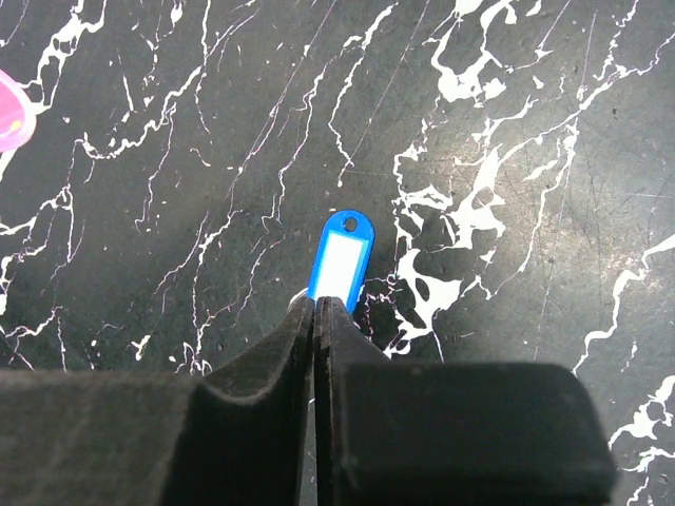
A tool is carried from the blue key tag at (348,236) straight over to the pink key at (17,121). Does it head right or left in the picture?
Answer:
Left.
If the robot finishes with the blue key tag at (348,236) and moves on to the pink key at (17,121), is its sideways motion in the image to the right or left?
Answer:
Left.
